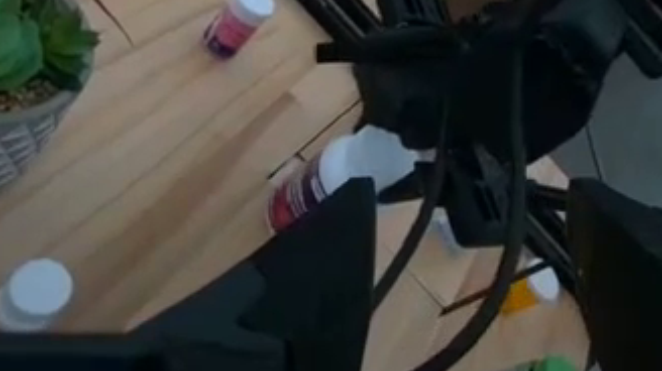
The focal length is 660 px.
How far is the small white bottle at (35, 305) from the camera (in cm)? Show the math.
Real size ≈ 3.4 cm
Endpoints: (7, 282), (54, 320)
Size in the image = √((54 − 7)² + (320 − 282)²) = 60 px
Depth = focal length × real size / size in the image = 660 × 3.4 / 60 = 37.4 cm
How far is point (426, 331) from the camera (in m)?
0.605
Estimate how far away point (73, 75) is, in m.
0.390
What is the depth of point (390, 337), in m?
0.570
